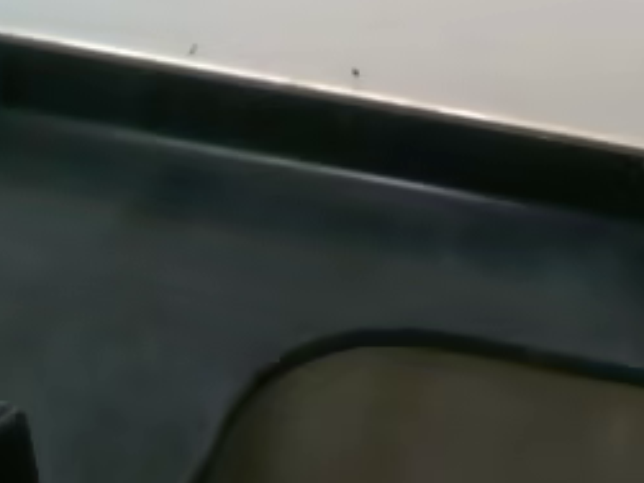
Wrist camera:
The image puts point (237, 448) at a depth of 32 centimeters.
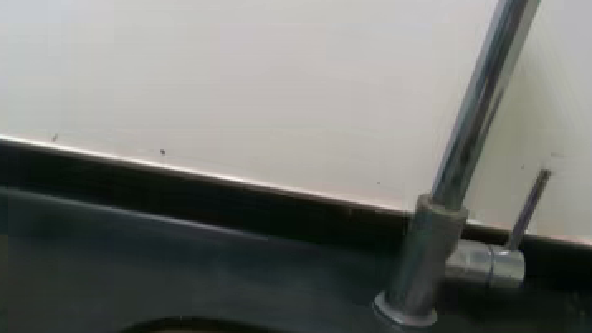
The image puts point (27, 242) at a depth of 40 centimeters.
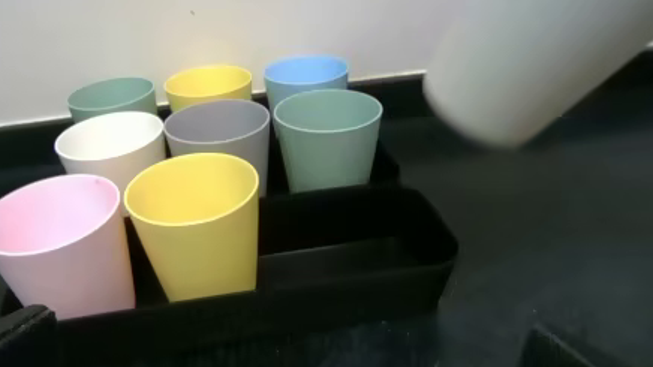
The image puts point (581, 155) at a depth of 48 centimeters.
